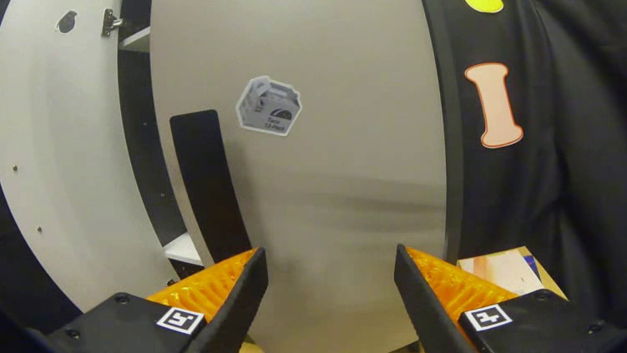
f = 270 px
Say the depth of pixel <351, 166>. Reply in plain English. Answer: The camera depth at pixel <351, 166> is 26.5 cm.
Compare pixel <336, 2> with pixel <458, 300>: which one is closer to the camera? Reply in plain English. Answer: Of pixel <336, 2> and pixel <458, 300>, the camera is closer to pixel <458, 300>.
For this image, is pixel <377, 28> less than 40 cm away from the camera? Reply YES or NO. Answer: YES.
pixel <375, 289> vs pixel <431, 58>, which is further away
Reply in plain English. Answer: Looking at pixel <375, 289> and pixel <431, 58>, the one further back is pixel <375, 289>.
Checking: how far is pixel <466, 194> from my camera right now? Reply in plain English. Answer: The camera is separated from pixel <466, 194> by 77.1 cm.
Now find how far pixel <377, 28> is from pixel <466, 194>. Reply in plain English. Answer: The distance separating pixel <466, 194> and pixel <377, 28> is roughly 74.3 cm.
